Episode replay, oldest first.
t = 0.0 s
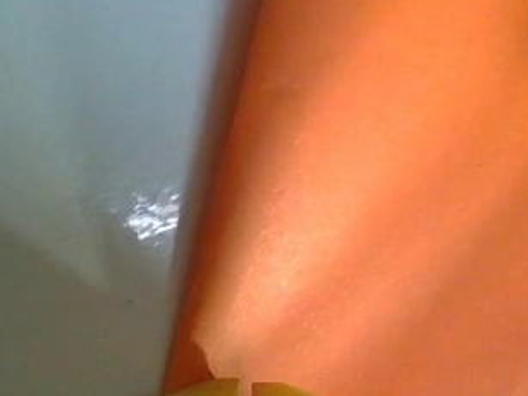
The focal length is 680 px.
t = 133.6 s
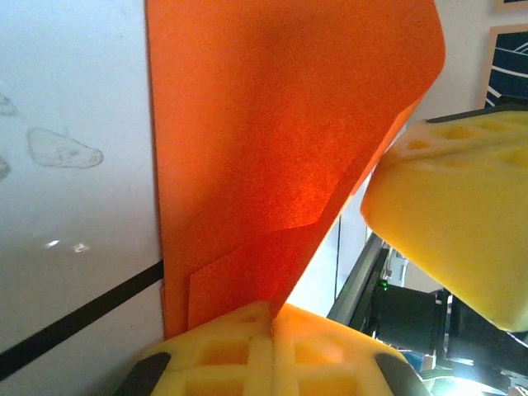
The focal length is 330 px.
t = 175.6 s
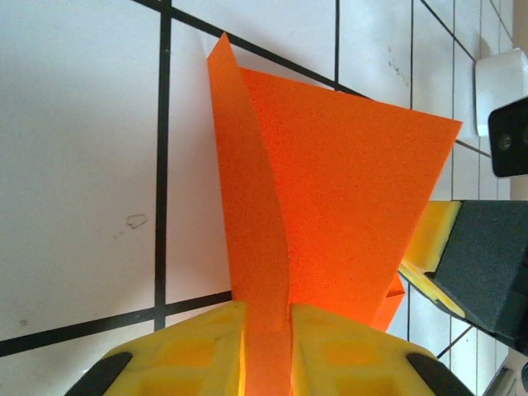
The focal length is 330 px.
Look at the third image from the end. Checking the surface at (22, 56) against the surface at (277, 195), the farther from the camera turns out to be the surface at (277, 195).
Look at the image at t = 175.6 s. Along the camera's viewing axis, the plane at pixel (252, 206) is 4 in out.
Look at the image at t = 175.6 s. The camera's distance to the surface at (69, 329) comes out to 3 in.
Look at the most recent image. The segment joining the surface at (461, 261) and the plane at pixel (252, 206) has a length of 4 in.
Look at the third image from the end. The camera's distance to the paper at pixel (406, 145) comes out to 4 in.
